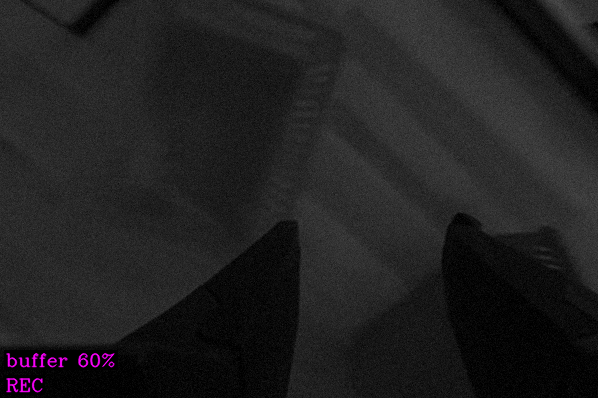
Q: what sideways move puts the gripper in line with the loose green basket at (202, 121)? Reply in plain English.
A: The sideways correction needed to align the end effector with the loose green basket at (202, 121) is 91 millimeters left.
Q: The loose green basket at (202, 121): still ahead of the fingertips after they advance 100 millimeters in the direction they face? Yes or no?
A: Yes.
